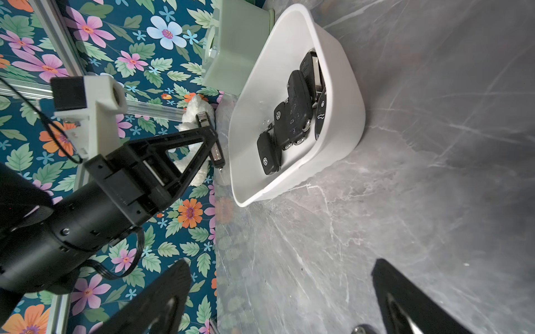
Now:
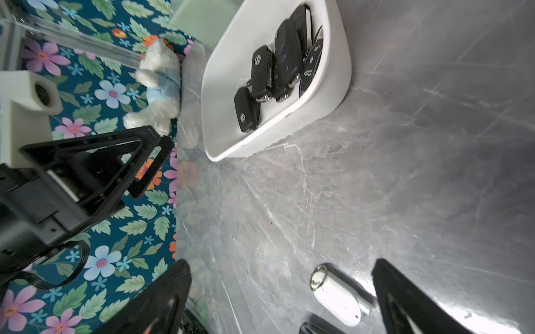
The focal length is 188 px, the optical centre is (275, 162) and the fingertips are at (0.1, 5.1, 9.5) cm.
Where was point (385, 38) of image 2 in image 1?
[396, 74]
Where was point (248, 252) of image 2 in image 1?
[281, 299]
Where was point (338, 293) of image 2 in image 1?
out of view
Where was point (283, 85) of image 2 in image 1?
[299, 129]
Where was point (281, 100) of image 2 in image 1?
[299, 143]
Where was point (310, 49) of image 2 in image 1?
[321, 93]
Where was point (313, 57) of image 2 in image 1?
[323, 102]
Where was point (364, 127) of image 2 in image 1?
[387, 168]
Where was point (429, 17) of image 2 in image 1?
[442, 48]
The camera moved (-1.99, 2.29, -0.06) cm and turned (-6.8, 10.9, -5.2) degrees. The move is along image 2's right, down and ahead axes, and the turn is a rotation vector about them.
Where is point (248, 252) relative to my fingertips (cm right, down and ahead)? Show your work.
Match in image 1: (281, 299)
Lens distortion: small, but non-square pixels can throw off triangulation
Estimated depth ≈ 31.1 cm
Right of the camera ≈ -4.5 cm
Down from the camera ≈ 13.8 cm
From the fingertips = (right, down, depth) - fingertips = (-4.5, 13.8, 31.1) - (0.1, 5.1, 9.5) = (-4.6, 8.7, 21.6) cm
Between the fingers? no
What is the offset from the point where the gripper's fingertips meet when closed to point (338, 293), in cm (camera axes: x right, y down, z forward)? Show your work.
Match in image 1: out of view, so can't triangulate
Estimated depth ≈ 17.9 cm
Right of the camera ≈ 6.0 cm
Down from the camera ≈ 11.6 cm
From the fingertips = (right, down, depth) - fingertips = (6.0, 11.6, 17.9) - (0.1, 5.1, 9.5) = (5.9, 6.5, 8.4) cm
Between the fingers? no
